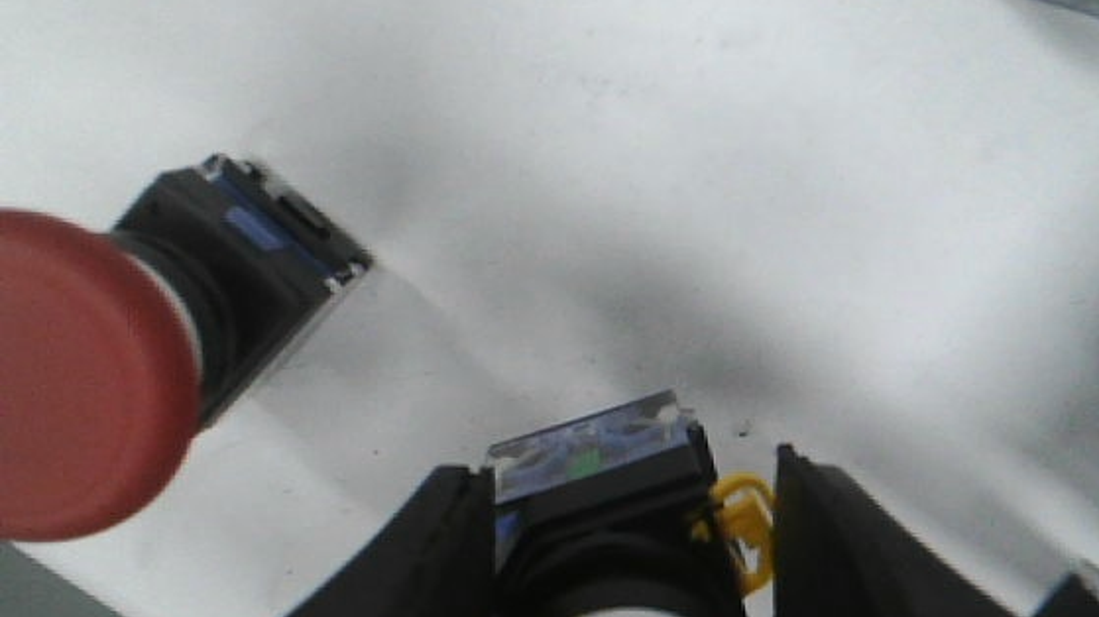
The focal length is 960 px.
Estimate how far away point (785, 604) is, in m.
0.13
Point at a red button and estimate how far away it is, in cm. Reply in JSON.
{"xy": [99, 368], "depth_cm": 10.6}
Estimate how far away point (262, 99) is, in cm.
17.4
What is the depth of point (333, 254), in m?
0.17
